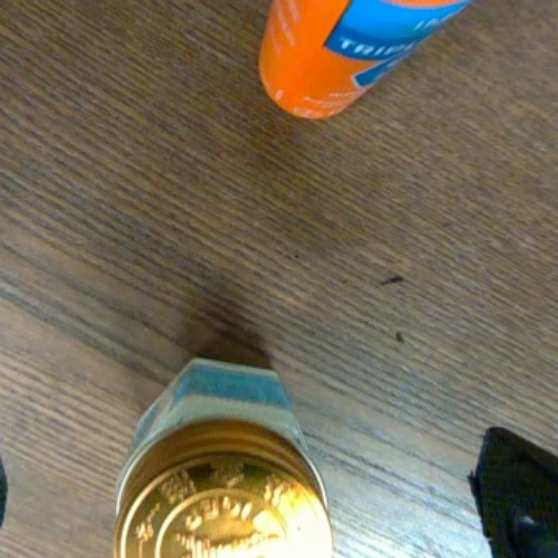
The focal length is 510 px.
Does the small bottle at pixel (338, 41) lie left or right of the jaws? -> Right
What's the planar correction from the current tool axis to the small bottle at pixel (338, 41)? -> Right: 15 millimeters and up: 71 millimeters
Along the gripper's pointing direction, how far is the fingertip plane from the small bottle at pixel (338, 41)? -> About 16 millimeters
